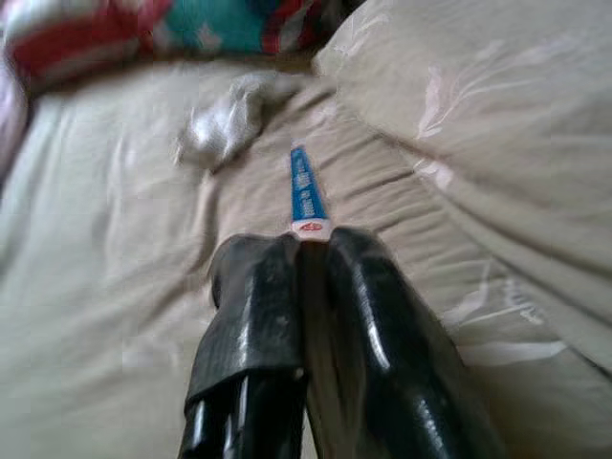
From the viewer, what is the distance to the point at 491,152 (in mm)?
276

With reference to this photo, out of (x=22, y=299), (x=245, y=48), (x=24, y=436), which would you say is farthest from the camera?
(x=245, y=48)

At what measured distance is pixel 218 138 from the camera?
54.2 cm

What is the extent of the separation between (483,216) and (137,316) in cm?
35.3

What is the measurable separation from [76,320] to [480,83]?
0.478 meters

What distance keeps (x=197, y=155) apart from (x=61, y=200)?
25.8 cm

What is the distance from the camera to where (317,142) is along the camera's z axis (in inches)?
19.92

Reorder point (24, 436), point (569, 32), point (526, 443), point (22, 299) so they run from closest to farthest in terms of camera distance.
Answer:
point (526, 443) < point (569, 32) < point (24, 436) < point (22, 299)

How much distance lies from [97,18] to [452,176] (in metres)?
0.862

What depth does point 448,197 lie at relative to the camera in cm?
33.1

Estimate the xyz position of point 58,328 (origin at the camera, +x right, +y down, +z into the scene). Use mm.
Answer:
(-278, 117, 434)

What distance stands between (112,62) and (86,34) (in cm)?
7.2

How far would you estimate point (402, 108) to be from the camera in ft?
1.243

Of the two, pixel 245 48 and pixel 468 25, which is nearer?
pixel 468 25

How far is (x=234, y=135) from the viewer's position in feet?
1.787

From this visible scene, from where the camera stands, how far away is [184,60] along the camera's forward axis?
0.799m

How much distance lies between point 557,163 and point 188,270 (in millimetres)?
360

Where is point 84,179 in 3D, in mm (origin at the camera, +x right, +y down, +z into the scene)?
(-364, -79, 636)

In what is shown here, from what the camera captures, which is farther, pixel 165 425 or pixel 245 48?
pixel 245 48

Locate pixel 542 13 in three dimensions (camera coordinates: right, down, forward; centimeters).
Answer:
(20.9, -18.4, 32.5)

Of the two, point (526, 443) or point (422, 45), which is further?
point (422, 45)

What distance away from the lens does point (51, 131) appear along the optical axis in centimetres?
80.1

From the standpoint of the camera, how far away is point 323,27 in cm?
62.0
